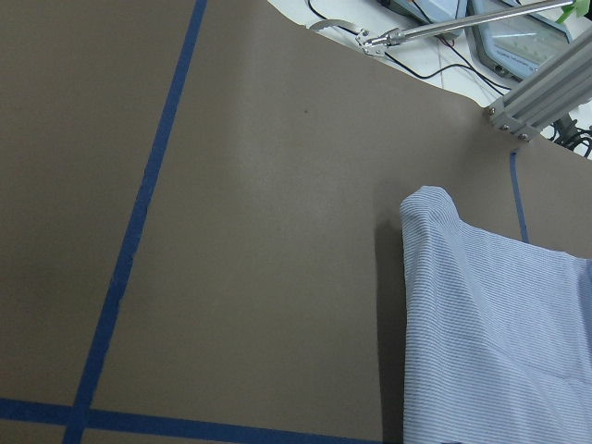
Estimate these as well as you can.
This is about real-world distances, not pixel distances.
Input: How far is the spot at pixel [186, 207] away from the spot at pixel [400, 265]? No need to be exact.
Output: 8 inches
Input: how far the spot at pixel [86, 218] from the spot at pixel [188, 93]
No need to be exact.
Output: 6 inches
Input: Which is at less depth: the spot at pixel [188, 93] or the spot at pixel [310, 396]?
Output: the spot at pixel [310, 396]
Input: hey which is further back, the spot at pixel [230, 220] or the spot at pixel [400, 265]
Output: the spot at pixel [400, 265]
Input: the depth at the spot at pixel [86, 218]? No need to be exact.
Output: 11 inches
